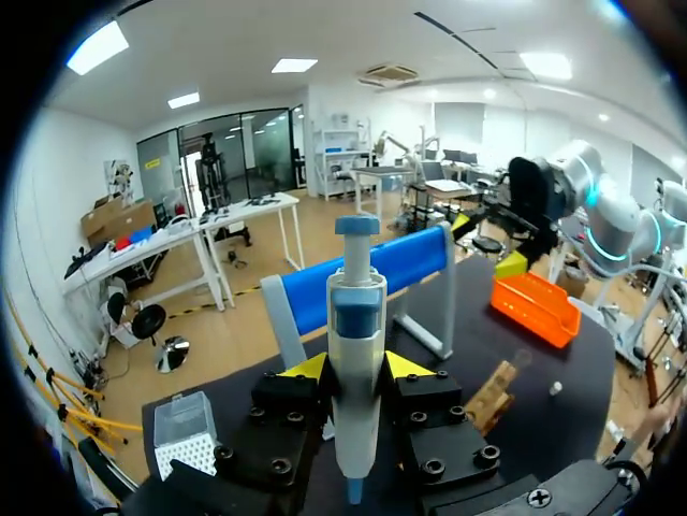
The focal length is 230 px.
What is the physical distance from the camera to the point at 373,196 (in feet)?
14.941

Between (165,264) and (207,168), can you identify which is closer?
(207,168)

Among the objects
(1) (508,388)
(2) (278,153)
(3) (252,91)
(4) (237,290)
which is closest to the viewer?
(1) (508,388)

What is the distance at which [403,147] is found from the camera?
8.251 feet

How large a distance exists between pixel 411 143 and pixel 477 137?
1.764m

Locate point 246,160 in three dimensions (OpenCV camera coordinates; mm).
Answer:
(-2611, -2607, 4610)

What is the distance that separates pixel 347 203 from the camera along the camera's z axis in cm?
417.4

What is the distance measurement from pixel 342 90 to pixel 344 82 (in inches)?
10.48

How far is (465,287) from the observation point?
642 mm

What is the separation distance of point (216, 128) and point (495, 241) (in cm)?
579.1

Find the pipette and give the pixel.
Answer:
(354, 324)

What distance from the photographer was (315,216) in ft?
11.897

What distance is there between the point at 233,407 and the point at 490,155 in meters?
5.975

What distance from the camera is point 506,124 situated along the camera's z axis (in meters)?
3.496

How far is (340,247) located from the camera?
8.582ft

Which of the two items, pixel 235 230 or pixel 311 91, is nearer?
pixel 235 230

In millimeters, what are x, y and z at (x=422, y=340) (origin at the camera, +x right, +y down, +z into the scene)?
(151, 159, 475)

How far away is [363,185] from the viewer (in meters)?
4.721
